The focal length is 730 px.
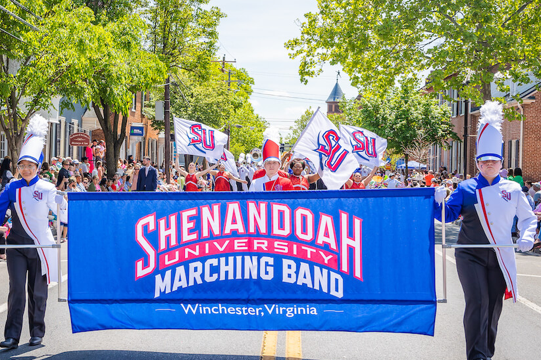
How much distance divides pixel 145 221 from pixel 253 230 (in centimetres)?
100

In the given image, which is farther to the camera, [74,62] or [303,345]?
[74,62]

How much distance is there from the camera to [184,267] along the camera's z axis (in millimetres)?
6563

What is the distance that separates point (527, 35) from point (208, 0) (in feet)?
51.9

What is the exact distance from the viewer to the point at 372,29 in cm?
2787

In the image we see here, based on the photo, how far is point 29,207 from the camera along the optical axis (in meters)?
6.93

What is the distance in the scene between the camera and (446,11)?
26743 mm

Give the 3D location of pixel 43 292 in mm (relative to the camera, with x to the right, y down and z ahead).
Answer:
(-2214, 1103, 7022)

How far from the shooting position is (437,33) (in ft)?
85.5

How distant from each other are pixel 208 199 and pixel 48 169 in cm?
1565

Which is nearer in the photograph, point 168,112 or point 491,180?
point 491,180

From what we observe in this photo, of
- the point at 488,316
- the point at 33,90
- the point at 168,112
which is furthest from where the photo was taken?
the point at 168,112

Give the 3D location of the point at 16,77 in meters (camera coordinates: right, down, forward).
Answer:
(-6.96, -2.82, 19.63)

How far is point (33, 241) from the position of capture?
6.94 metres

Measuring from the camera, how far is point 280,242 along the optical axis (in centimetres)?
651

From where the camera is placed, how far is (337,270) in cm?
649

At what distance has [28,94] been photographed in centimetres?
1994

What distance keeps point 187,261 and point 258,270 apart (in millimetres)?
653

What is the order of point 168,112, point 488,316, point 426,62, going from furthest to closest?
1. point 168,112
2. point 426,62
3. point 488,316

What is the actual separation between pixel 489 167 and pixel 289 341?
258cm

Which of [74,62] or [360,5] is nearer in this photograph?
[74,62]

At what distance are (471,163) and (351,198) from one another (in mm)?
48270

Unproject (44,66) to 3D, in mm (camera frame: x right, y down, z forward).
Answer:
(-6120, -3093, 19454)
